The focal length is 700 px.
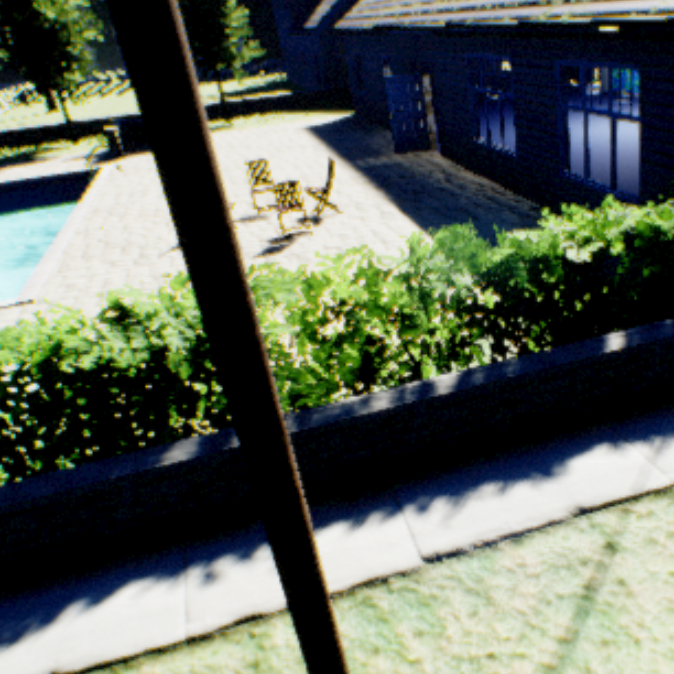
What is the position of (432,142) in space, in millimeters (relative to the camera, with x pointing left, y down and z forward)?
(-3100, -5911, 21817)

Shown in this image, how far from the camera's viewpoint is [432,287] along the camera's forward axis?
6.70 meters

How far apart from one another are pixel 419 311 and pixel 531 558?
2.58m

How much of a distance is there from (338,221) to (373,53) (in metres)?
13.5

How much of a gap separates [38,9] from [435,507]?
3244 centimetres

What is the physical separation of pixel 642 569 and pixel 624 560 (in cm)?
15

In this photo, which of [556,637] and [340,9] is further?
[340,9]

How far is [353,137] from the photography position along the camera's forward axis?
26.5 metres

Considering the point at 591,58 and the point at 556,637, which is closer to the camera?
the point at 556,637

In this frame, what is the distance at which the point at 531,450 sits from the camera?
6384 mm

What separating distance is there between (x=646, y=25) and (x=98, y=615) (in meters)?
9.41

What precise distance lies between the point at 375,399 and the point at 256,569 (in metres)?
1.73

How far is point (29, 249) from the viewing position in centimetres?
2779

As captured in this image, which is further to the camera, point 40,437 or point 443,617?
point 40,437

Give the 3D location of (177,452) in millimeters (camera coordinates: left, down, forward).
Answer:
(1255, 984, 6199)

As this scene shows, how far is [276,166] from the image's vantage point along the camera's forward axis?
75.5 feet

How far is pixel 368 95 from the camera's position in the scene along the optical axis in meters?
29.1

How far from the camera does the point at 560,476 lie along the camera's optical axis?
233 inches

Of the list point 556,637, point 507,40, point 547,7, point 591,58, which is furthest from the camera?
point 507,40

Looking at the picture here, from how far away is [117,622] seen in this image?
5.51m

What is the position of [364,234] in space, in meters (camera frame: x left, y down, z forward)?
(-0.68, -2.02, 14.48)

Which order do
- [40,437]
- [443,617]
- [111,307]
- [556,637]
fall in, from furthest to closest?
1. [111,307]
2. [40,437]
3. [443,617]
4. [556,637]

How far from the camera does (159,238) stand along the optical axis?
16584mm
